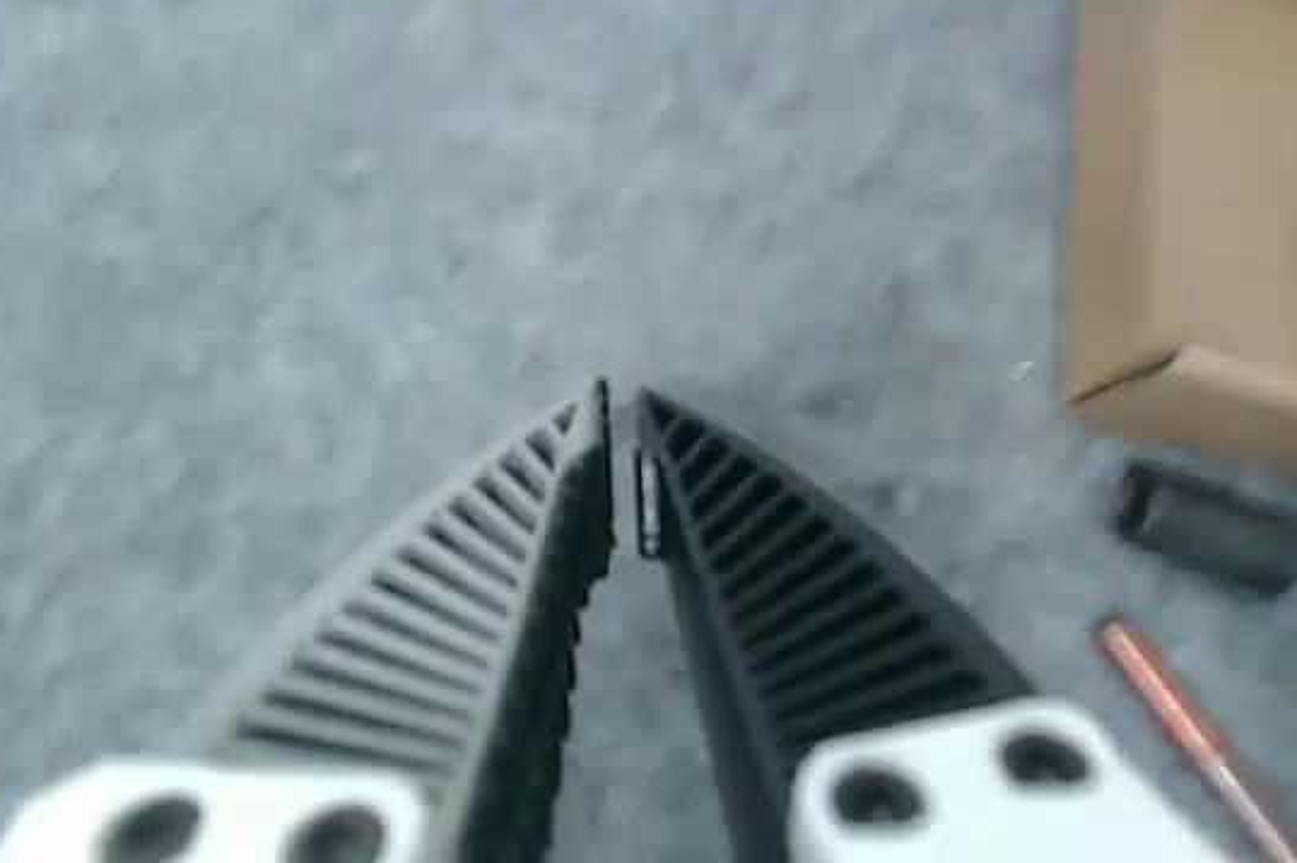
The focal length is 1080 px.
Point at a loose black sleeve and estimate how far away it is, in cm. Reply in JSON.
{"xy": [1209, 529], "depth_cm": 21.1}
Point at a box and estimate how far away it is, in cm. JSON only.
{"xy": [1148, 189], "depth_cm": 21.6}
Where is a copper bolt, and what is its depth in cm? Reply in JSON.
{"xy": [1184, 721], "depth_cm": 20.0}
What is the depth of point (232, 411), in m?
0.190
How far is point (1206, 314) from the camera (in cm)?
25.2
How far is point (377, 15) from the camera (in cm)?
23.5
